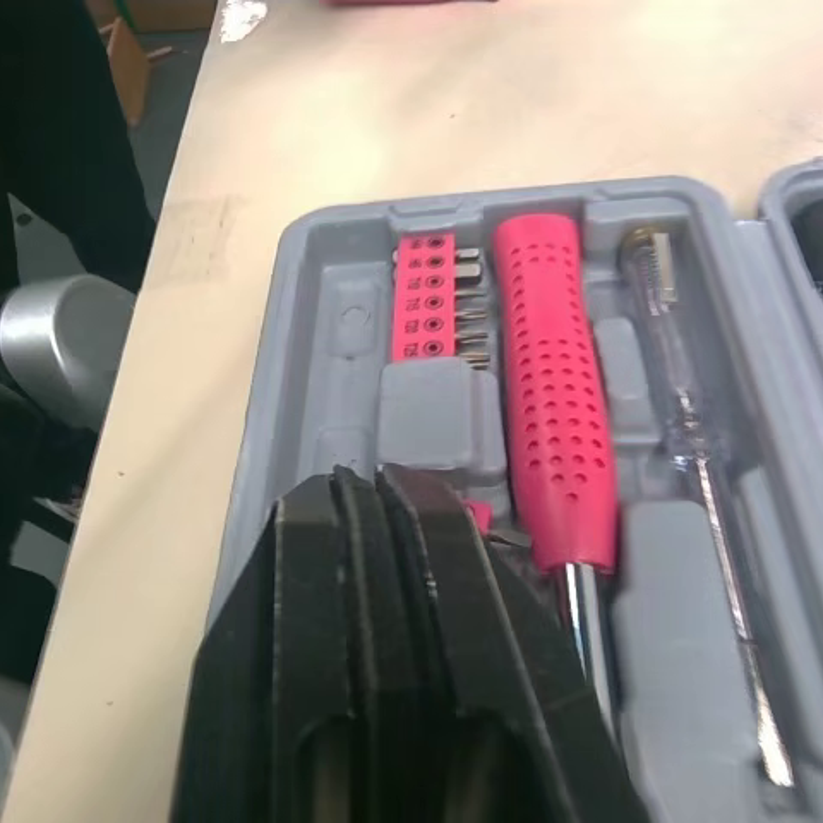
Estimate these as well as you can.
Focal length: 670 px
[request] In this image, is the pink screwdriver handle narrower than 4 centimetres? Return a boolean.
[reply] True
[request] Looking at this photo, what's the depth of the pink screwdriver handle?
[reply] 14.3 centimetres.
